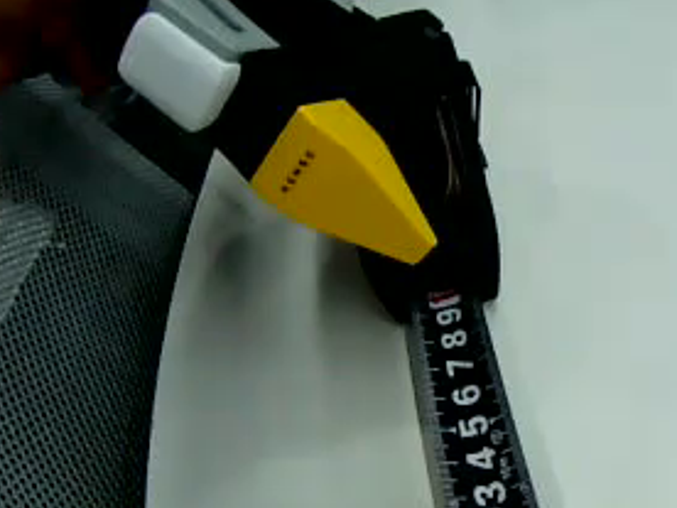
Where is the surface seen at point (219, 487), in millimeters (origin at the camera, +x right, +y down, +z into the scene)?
(-45, 74, 160)

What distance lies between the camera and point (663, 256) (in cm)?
15.3

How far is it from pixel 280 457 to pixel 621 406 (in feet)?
0.352

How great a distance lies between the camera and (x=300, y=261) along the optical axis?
21.9 centimetres

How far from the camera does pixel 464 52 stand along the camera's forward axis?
1.012 ft

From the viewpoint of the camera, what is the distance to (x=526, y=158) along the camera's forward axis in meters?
0.214

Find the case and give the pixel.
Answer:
(452, 182)

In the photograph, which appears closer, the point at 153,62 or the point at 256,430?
the point at 153,62

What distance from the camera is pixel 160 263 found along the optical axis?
0.893ft

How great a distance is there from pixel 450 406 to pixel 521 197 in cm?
10.0

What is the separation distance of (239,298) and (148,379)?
0.214ft

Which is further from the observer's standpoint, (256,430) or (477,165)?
(256,430)

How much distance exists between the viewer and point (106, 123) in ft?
0.884

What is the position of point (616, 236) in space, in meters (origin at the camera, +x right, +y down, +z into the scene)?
(0.099, -0.008, 0.167)

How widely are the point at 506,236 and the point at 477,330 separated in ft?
0.173

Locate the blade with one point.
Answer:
(477, 462)

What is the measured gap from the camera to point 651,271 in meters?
0.151

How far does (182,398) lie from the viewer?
193mm

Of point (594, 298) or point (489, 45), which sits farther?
point (489, 45)
